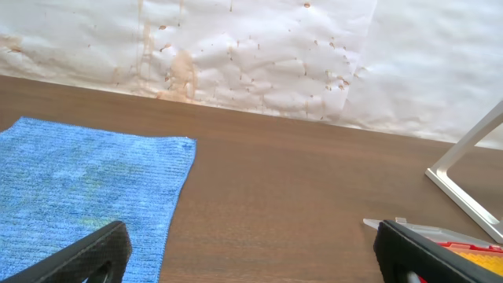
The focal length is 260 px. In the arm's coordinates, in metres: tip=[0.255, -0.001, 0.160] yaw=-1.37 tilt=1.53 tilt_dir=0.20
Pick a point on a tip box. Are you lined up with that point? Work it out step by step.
Tip box: at (464, 248)
Going straight down, the gripper lands: below the image
Offset right in the image ≈ 0.241 m
Offset up in the image ≈ 0.126 m
Image right, in the arm's axes = (cos(yaw), sin(yaw)) = (cos(-1.37), sin(-1.37)) = (0.199, -0.980)
Image up, in the arm's axes = (-sin(yaw), cos(yaw)) = (0.980, 0.199)
Move = offset right × image right + offset up × image up = 0.241 × (0.199, -0.980) + 0.126 × (0.980, 0.199) = (0.171, -0.211) m
Goal = tip + move = (0.255, -0.001) + (0.171, -0.211) = (0.426, -0.212) m
Length of the move = √(0.171² + (-0.211)²) = 0.272 m
Lined up (within 0.02 m)? 0.272 ≥ 0.02, so no
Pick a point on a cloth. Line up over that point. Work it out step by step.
Cloth: at (78, 189)
Going straight down, the gripper lands: below the image
Offset right in the image ≈ -0.197 m
Offset up in the image ≈ 0.170 m
Image right, in the arm's axes = (cos(yaw), sin(yaw)) = (cos(-1.37), sin(-1.37)) = (0.199, -0.980)
Image up, in the arm's axes = (-sin(yaw), cos(yaw)) = (0.980, 0.199)
Move = offset right × image right + offset up × image up = -0.197 × (0.199, -0.980) + 0.170 × (0.980, 0.199) = (0.127, 0.227) m
Goal = tip + move = (0.255, -0.001) + (0.127, 0.227) = (0.382, 0.226) m
Length of the move = √(0.127² + 0.227²) = 0.260 m
Lined up to begin with (within 0.02 m)? 0.260 ≥ 0.02, so no
